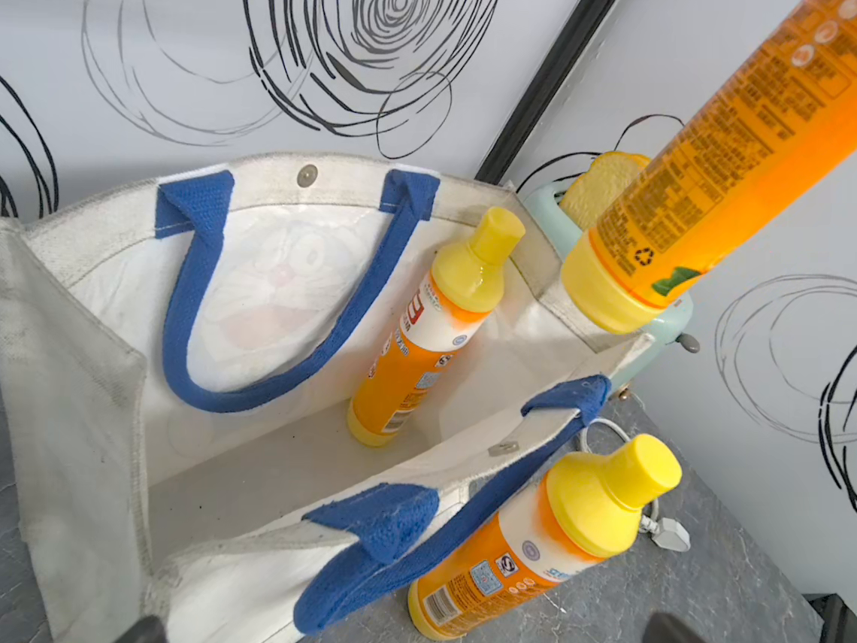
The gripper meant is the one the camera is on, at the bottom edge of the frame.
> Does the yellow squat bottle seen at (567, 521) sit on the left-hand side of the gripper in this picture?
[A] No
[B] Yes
A
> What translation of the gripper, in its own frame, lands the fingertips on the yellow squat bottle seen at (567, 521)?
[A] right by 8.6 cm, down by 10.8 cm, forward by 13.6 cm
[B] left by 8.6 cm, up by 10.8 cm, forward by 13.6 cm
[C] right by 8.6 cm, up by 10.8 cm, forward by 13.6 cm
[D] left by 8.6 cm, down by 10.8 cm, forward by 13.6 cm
A
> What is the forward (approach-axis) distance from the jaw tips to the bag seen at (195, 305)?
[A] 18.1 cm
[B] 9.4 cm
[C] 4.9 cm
A
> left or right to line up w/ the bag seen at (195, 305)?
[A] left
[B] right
A
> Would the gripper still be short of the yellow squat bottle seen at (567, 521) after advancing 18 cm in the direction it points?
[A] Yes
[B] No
B
